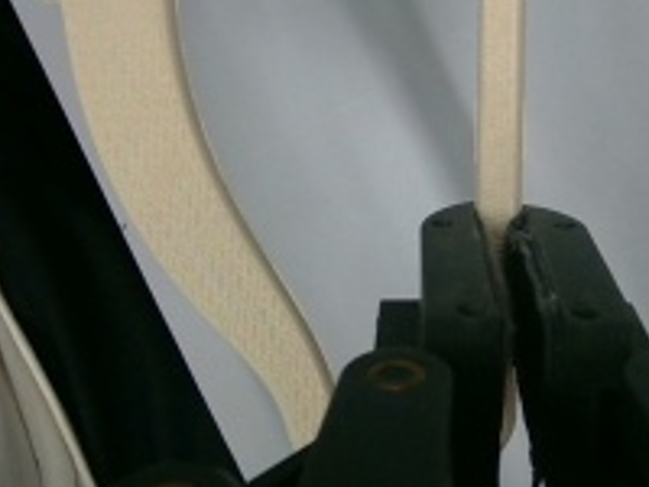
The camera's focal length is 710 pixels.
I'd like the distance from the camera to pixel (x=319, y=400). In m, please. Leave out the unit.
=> 0.096
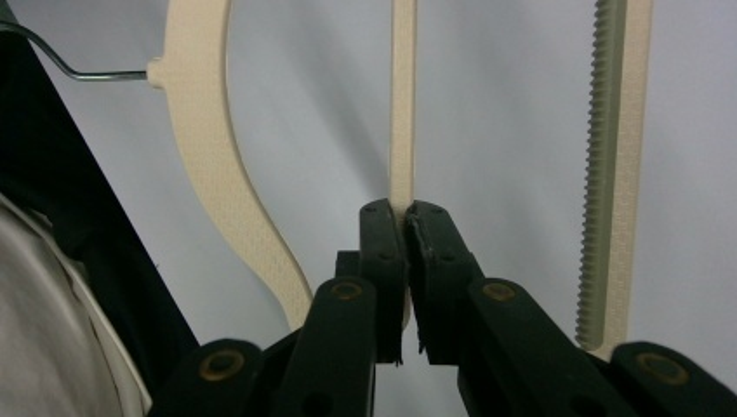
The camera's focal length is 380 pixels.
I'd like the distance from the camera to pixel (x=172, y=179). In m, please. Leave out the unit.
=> 0.212
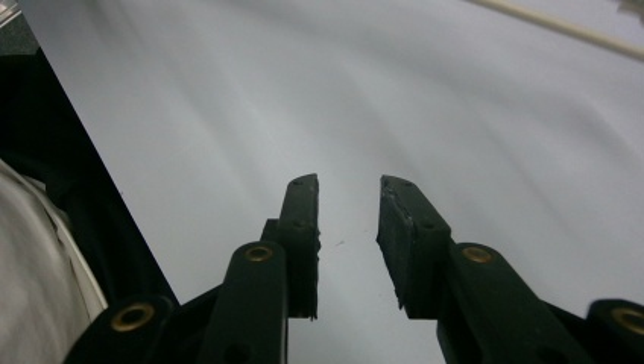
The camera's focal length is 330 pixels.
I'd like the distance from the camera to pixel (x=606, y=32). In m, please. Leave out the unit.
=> 0.210
